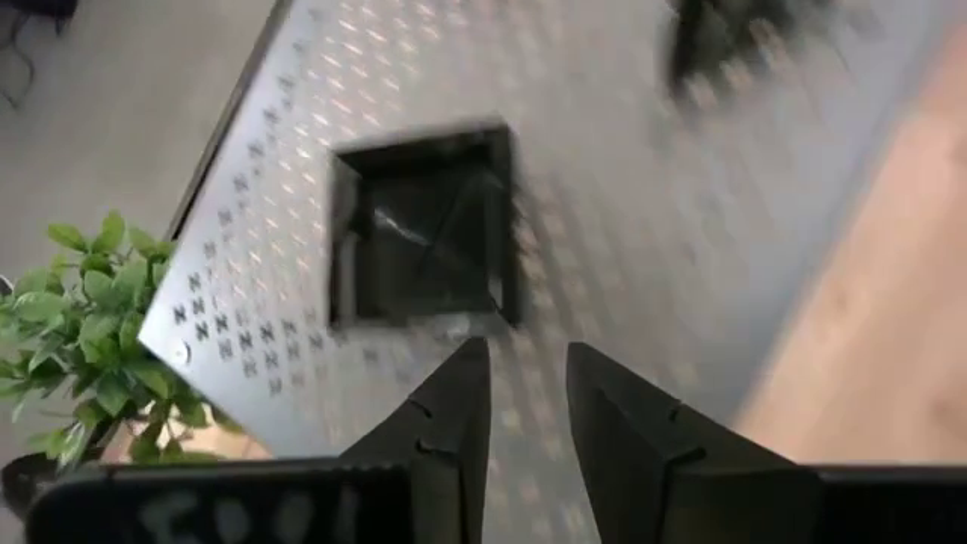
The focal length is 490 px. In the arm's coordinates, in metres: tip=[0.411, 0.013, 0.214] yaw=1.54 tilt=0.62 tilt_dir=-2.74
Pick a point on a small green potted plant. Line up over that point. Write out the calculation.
Small green potted plant: pixel (76, 333)
Where the gripper would land: (565, 367)
Error right in the image: about -0.284 m
Error up in the image: about 0.022 m
Image right, in the arm's axes = (cos(yaw), sin(yaw)) = (cos(1.54), sin(1.54)) = (0.031, 1.000)
Image up, in the arm's axes = (-sin(yaw), cos(yaw)) = (-1.000, 0.031)
Move = error right * image right + error up * image up = -0.284 * (0.031, 1.000) + 0.022 * (-1.000, 0.031) = (-0.031, -0.283) m
New position = tip + move = (0.411, 0.013) + (-0.031, -0.283) = (0.380, -0.270) m
Length of the move = sqrt((-0.031)^2 + (-0.283)^2) = 0.285 m
Lined up already (within 0.02 m)? 0.285 >= 0.02, so no
